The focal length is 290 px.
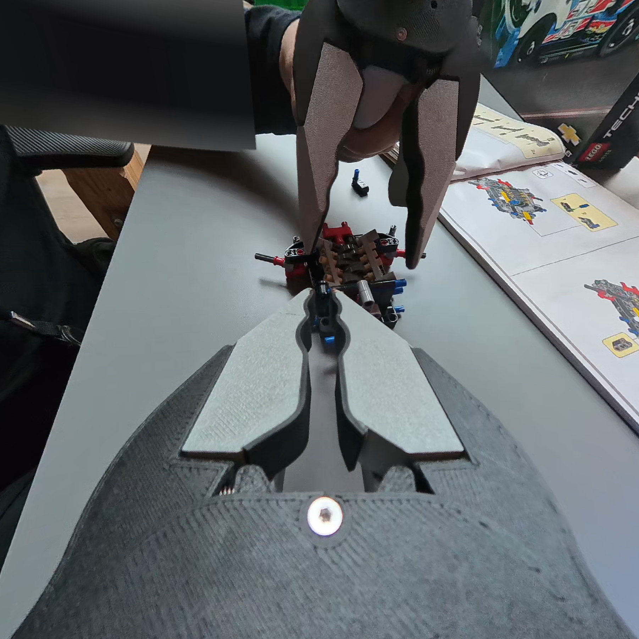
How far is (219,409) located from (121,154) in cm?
43.3

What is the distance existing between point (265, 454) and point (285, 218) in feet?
0.776

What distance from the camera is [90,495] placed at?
14.5 cm

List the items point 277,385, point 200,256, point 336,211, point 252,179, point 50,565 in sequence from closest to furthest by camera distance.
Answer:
point 277,385 → point 50,565 → point 200,256 → point 336,211 → point 252,179

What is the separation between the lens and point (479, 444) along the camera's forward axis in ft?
0.215

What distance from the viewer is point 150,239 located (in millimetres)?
247

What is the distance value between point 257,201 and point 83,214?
1.503 meters

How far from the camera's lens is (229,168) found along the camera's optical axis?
0.310m

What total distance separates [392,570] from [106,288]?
252 millimetres

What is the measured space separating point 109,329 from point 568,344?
314mm

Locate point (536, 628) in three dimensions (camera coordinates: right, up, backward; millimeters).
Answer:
(29, -42, -38)

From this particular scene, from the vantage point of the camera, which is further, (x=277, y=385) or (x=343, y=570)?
(x=277, y=385)

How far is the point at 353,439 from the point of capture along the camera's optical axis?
2.83 inches

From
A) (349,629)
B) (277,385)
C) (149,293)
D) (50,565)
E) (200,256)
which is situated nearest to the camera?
(349,629)

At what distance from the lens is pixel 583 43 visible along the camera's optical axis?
30.8cm

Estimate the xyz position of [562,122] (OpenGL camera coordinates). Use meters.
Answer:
(0.285, 0.231, -0.332)

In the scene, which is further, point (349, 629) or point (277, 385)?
point (277, 385)

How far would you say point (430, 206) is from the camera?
16.4 cm

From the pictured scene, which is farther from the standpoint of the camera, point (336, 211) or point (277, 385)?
point (336, 211)

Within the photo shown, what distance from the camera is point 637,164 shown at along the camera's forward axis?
0.334 m

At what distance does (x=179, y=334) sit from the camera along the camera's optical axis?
0.197 m

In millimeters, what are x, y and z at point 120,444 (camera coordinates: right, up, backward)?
(-109, -69, -159)

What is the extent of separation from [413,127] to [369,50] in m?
0.043
